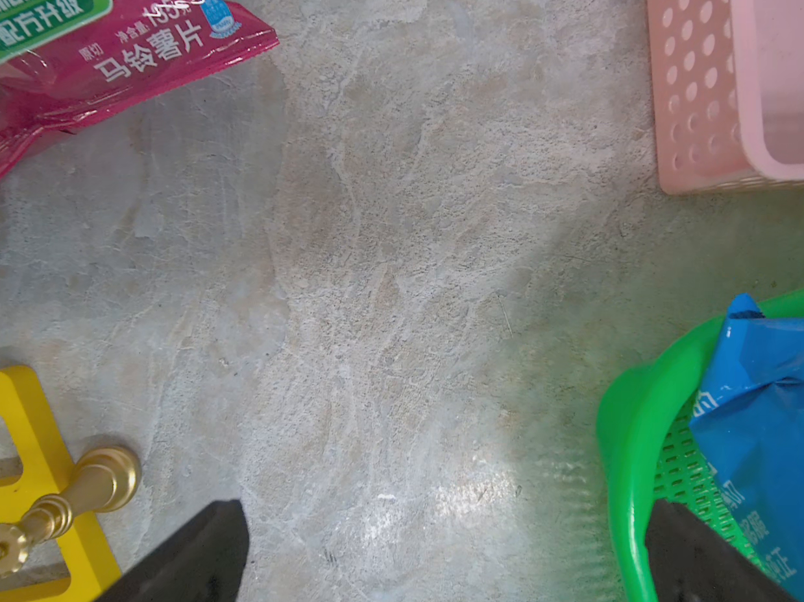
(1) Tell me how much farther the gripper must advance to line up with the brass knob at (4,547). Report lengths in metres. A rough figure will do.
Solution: approximately 0.04 meters
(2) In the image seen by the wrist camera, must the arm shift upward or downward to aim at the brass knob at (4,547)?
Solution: down
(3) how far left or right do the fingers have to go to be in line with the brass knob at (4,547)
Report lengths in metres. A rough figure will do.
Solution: 0.17 meters to the left
